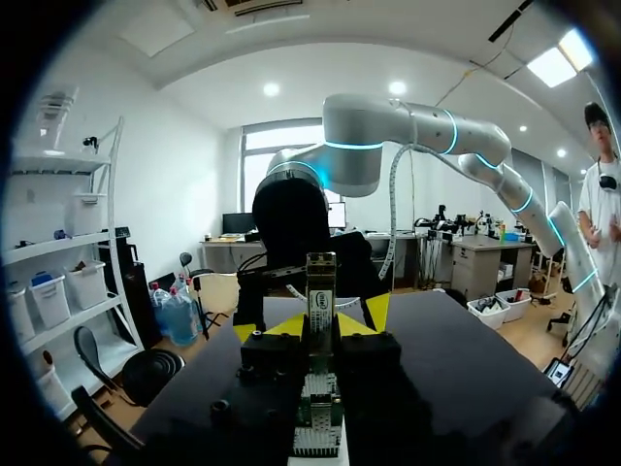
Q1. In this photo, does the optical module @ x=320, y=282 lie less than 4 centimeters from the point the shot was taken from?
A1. No.

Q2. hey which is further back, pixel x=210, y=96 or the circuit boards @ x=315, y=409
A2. Pixel x=210, y=96 is further.

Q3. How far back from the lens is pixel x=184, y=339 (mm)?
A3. Approximately 1323 millimeters.

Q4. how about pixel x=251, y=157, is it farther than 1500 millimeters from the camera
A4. Yes.

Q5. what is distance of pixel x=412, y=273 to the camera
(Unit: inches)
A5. Around 107.7 inches.

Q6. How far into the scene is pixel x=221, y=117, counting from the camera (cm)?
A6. Maybe 249.4 centimeters.

